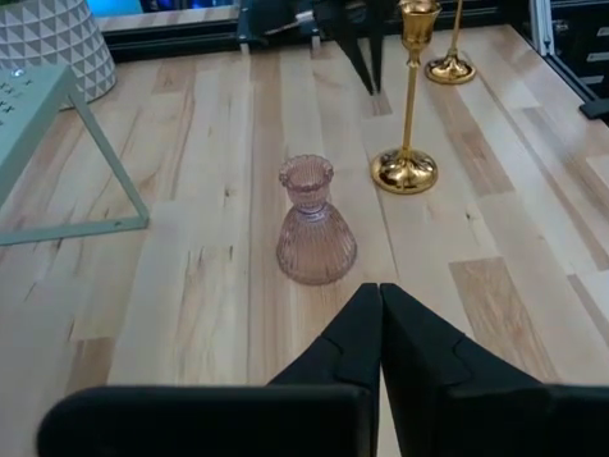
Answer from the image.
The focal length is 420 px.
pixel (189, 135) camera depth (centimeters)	50.9
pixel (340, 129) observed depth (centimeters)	48.4
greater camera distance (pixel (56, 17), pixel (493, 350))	pixel (56, 17)
